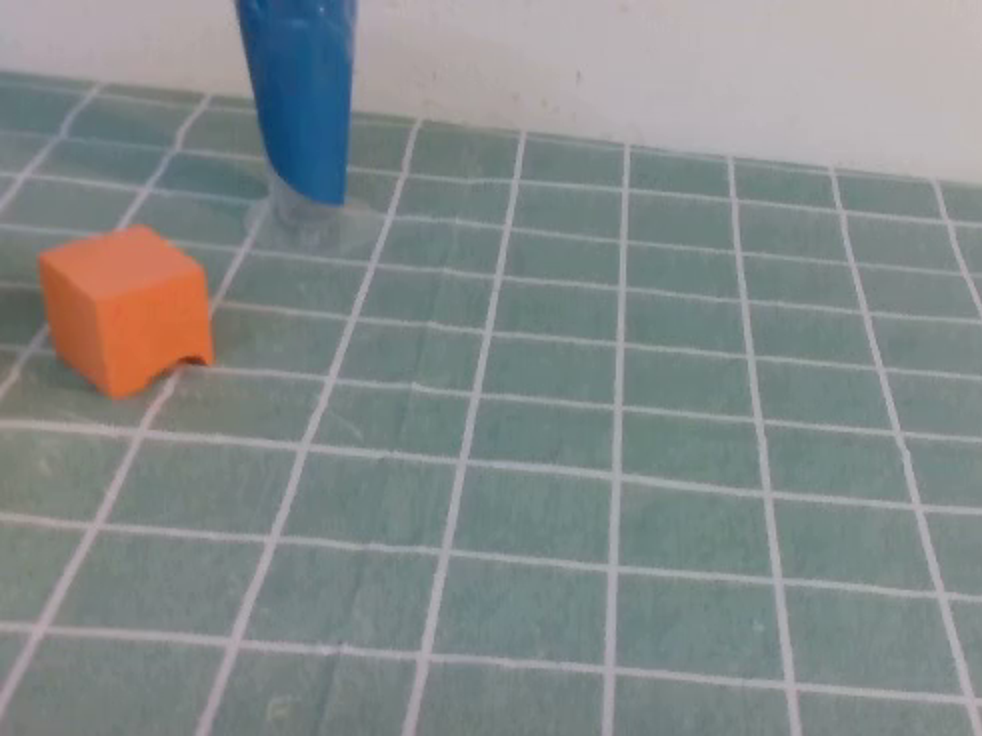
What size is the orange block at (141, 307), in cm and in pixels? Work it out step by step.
Actual size ≈ 5.0 cm
Opposite edges: (50, 331), (205, 291)
Size in pixels = √((205 − 50)² + (331 − 291)²) = 160 px
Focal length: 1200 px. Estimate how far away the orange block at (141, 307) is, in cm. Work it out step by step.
Distance from the camera = focal length × actual size / size in pixels = 1200 × 5.0 / 160 = 37.5 cm
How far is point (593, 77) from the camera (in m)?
0.56
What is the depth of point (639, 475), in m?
0.39
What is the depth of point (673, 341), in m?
0.46
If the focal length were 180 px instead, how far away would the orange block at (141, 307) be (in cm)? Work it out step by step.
Distance from the camera = focal length × actual size / size in pixels = 180 × 5.0 / 160 = 5.6 cm
